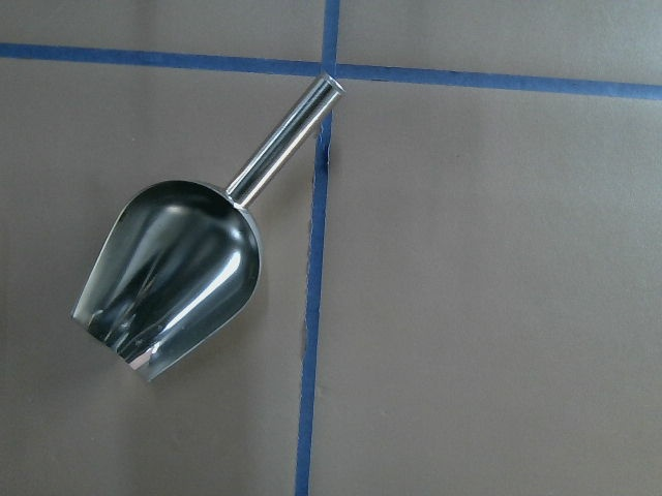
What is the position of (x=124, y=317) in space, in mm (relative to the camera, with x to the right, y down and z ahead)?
(-139, 48, 319)

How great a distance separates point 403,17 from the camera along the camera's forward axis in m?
0.333

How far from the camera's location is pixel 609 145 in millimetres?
340

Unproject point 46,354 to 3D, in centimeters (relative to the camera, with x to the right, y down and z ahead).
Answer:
(-20.7, 7.9, 34.5)

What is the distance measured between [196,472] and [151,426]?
0.155 ft

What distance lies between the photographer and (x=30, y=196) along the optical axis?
33.8cm

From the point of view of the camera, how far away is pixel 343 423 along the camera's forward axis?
0.350m

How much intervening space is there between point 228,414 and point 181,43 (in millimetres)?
266

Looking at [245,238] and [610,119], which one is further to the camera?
[610,119]

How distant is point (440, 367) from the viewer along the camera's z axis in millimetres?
348

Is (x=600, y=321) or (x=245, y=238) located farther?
(x=600, y=321)

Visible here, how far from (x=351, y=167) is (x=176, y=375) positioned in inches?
7.71

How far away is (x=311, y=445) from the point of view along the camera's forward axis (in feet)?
1.150

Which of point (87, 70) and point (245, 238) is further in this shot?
point (87, 70)

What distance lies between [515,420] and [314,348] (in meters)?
0.157

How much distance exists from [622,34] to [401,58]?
0.157m

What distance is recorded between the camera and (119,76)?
33.3 centimetres

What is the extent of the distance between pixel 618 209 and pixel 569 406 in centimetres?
14.8

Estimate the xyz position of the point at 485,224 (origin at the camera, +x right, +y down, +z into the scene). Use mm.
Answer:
(110, -16, 343)

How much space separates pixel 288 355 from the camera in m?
0.347

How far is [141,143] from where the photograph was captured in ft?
1.104
